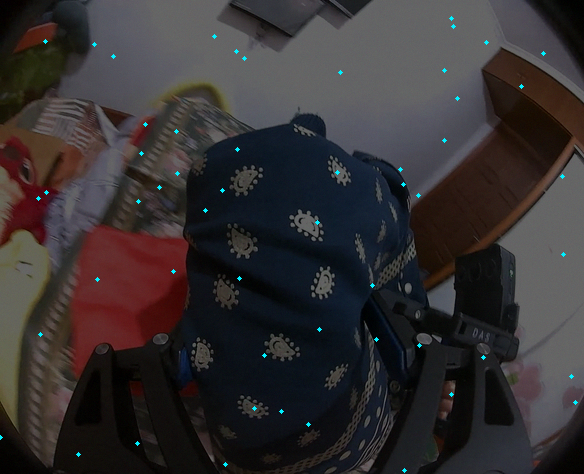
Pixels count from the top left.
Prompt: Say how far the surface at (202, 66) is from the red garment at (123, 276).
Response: 1147 mm.

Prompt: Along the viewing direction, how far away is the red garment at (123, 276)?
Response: 228 mm.

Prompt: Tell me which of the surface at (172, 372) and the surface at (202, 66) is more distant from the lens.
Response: The surface at (202, 66).

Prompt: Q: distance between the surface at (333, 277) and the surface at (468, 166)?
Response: 2359 mm.

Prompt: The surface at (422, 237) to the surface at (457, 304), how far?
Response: 2016 mm.

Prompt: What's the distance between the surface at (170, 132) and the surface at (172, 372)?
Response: 443 mm.

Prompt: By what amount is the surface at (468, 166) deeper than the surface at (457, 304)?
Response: 1416 mm.

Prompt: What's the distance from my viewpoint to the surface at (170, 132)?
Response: 366 mm.

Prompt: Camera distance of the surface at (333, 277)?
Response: 87 mm.

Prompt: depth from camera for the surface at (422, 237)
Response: 1893 mm.

